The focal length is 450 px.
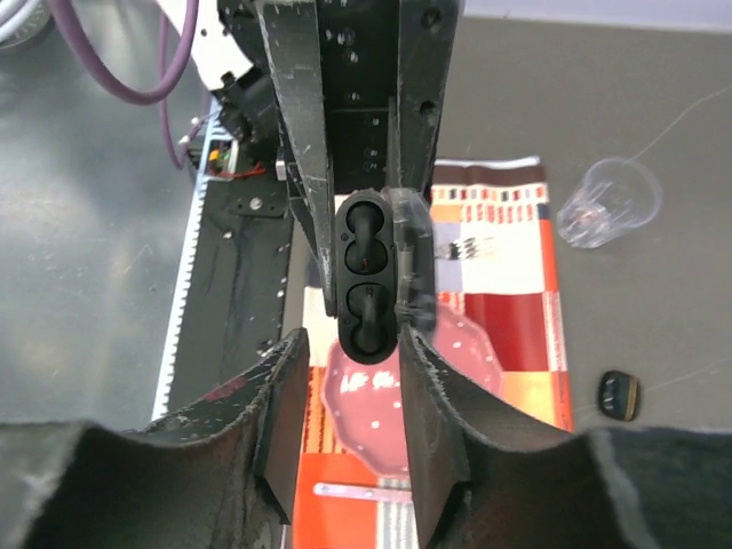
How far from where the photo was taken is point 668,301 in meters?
0.544

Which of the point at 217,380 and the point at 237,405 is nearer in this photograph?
the point at 237,405

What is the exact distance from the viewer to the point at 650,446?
33 mm

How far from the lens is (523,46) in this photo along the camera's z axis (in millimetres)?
651

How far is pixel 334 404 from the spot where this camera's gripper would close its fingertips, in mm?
355

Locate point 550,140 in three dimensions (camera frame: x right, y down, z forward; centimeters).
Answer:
(25.1, -18.8, 60.5)

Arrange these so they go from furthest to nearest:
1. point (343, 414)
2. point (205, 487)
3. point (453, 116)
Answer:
1. point (453, 116)
2. point (343, 414)
3. point (205, 487)

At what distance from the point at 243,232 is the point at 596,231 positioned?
42.3 centimetres

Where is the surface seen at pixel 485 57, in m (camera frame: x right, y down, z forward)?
(0.173, -0.319, 0.643)

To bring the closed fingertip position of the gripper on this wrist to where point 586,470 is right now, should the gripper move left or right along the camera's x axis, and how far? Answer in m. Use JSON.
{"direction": "right", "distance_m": 0.020}

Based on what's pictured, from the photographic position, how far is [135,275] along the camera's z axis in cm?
53.3

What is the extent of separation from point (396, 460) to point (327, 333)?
156mm

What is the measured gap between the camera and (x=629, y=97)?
62.9 cm

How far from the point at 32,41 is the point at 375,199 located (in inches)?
28.06

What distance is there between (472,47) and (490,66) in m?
0.040

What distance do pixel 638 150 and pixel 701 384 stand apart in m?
0.312

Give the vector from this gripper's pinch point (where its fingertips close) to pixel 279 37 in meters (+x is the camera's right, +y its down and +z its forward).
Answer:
(-0.029, -0.110, 0.018)

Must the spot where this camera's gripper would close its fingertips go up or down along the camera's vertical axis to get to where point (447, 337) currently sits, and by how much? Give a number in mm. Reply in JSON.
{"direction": "down", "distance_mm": 48}

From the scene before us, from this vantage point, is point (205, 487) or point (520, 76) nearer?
point (205, 487)

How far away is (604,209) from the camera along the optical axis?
0.556 m

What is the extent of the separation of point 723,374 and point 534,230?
0.274 m

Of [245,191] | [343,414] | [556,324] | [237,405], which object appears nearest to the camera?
[237,405]

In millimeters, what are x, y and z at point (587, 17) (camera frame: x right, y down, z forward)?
(336, -395, 672)

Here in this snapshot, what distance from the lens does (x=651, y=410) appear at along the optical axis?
19.93 inches

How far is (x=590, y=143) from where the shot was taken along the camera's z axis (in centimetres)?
60.5

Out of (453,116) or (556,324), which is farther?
(453,116)

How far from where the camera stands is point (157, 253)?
54.1cm
